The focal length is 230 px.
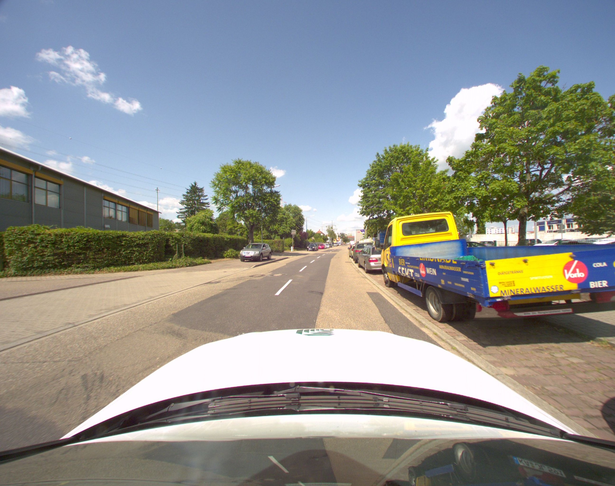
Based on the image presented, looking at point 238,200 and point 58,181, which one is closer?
point 58,181

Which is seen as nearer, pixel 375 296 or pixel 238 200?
pixel 375 296

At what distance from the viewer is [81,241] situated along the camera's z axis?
12.3 meters

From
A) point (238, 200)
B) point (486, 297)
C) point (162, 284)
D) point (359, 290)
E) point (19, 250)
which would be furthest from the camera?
point (238, 200)

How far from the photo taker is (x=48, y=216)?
17285mm

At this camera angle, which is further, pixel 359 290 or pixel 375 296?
pixel 359 290

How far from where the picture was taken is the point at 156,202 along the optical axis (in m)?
41.1

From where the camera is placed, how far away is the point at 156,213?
39.2 m

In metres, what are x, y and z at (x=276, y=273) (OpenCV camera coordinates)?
(-1.82, 1.67, 12.00)

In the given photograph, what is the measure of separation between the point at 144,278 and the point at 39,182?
1504 cm

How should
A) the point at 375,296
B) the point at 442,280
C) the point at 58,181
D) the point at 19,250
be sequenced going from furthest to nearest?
the point at 58,181 → the point at 19,250 → the point at 375,296 → the point at 442,280

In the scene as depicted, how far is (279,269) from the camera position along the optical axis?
14.3m

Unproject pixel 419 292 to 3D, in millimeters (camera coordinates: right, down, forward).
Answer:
(2413, 1127, 5164)

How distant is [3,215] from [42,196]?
12.9ft

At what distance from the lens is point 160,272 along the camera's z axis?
13083 millimetres

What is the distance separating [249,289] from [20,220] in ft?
60.9

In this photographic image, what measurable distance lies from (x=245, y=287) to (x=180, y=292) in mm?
2255

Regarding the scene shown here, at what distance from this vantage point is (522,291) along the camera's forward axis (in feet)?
9.51

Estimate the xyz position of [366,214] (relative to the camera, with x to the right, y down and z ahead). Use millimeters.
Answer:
(6523, -3147, 27469)

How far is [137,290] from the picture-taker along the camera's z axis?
8.19 meters

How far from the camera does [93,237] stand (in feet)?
41.4

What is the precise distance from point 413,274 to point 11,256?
19461 millimetres

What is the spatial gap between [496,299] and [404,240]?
3.57 metres
